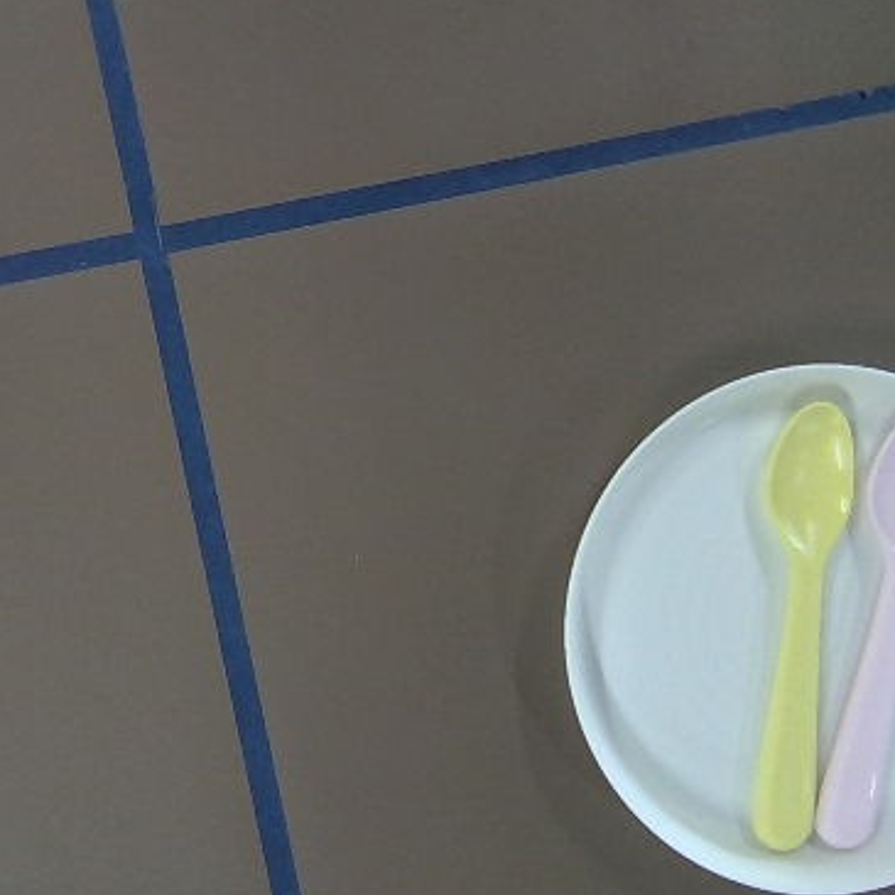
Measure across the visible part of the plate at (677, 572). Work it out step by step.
Actual span ≈ 19.1 cm
Edges: (821, 366), (821, 893)
Span in the image = 893 - 366 = 527 px
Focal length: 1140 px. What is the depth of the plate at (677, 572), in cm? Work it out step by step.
Distance from the camera = focal length * actual span / span in the image = 1140 * 19.1 / 527 = 41.3 cm
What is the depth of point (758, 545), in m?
0.41
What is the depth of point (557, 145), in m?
0.41
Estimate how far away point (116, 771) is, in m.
0.40
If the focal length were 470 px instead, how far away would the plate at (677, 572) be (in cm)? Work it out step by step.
Distance from the camera = focal length * actual span / span in the image = 470 * 19.1 / 527 = 17.0 cm
